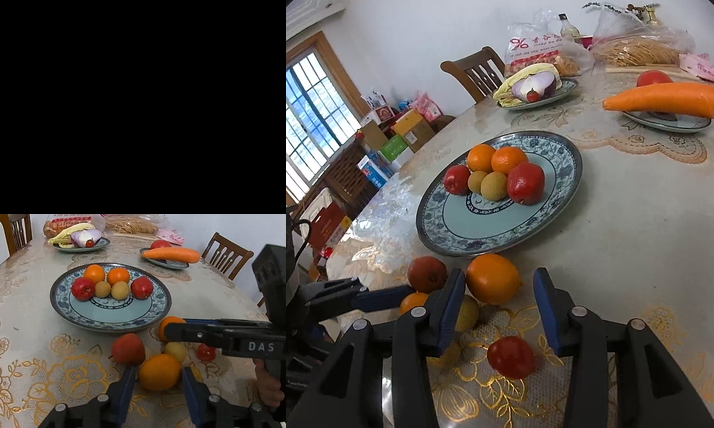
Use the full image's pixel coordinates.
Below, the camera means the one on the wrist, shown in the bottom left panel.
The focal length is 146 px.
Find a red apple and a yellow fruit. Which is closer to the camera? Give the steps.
Red apple: at (128, 349), depth: about 12.2 cm
Yellow fruit: at (175, 351), depth: about 14.3 cm
Depths: 12.2 < 14.3
Closer: red apple
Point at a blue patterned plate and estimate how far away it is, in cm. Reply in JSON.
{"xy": [84, 316], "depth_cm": 15.7}
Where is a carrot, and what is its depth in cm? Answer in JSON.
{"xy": [171, 254], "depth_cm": 33.3}
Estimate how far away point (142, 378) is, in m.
0.117
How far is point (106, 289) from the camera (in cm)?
18.0
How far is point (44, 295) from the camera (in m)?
0.167
